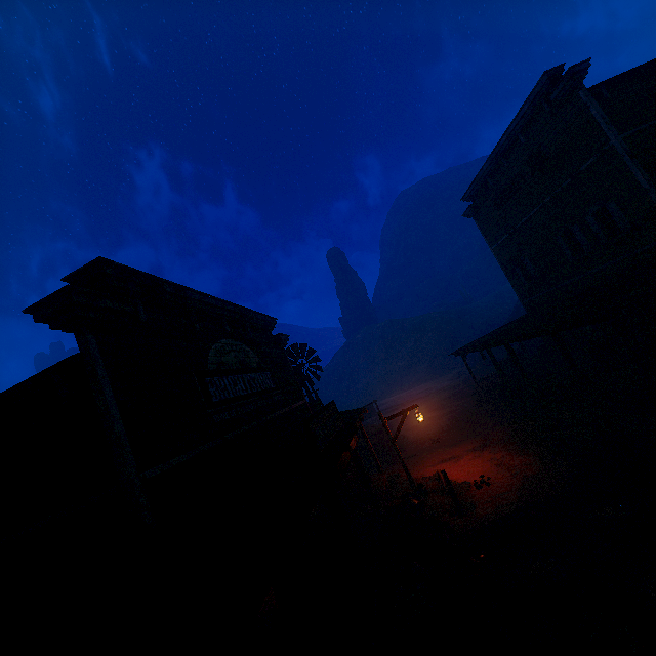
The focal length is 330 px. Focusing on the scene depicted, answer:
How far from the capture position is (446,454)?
15.6 m

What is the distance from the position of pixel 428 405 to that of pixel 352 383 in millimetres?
41185

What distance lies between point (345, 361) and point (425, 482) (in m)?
65.6

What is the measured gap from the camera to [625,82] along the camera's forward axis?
485 inches

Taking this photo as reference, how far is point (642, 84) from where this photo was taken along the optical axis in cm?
1227

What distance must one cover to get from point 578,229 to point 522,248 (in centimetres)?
406

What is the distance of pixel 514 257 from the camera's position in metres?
20.0

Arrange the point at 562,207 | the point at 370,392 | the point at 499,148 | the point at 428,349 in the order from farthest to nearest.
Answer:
the point at 370,392, the point at 428,349, the point at 499,148, the point at 562,207

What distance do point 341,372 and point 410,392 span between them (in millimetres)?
33151

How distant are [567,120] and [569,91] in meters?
1.03

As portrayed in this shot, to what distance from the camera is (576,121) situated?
13.0 m

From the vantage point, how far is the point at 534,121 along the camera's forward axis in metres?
14.8

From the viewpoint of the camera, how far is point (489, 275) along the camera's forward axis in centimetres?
7825

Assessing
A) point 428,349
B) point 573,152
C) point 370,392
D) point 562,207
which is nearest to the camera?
point 573,152

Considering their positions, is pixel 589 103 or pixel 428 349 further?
pixel 428 349

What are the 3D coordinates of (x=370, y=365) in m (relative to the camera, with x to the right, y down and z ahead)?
(8.40, 7.39, 64.75)

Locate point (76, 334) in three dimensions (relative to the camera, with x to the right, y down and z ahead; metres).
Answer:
(-4.10, 0.11, 5.34)

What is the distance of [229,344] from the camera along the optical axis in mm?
10086

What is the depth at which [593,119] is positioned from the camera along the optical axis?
40.6 ft

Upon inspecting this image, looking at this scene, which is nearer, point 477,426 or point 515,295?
point 477,426

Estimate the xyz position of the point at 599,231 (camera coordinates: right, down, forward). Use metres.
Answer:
(11.58, -4.14, 14.01)

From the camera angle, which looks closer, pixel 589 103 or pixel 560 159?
pixel 589 103

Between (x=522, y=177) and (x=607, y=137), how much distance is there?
15.3ft
